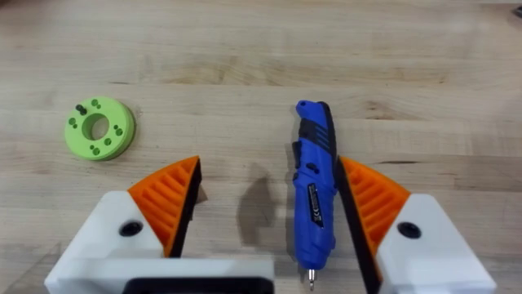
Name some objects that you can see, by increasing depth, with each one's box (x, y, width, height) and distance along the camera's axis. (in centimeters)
- blue electric screwdriver: [292, 100, 45, 191]; 36.1 cm
- green plastic ring: [64, 96, 71, 65]; 40.1 cm

